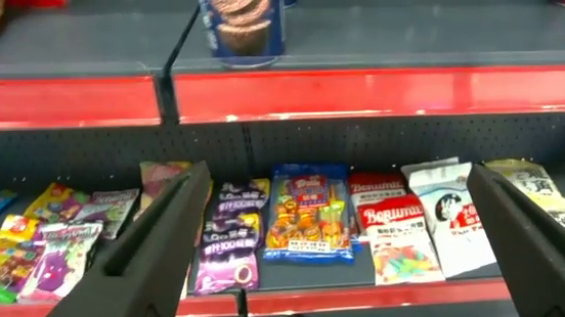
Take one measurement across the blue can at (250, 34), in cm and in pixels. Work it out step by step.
Physical size ≈ 6.2 cm
Edges: (207, 34), (284, 34)
Size in the image = 284 - 207 = 77 px
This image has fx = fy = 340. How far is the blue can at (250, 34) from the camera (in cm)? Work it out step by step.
Depth = focal length * physical size / size in the image = 340 * 6.2 / 77 = 27.4 cm
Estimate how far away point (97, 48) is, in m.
0.316
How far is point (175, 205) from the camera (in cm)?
10.2
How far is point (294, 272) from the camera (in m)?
0.605
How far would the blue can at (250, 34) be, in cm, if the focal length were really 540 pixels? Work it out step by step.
Depth = focal length * physical size / size in the image = 540 * 6.2 / 77 = 43.5 cm
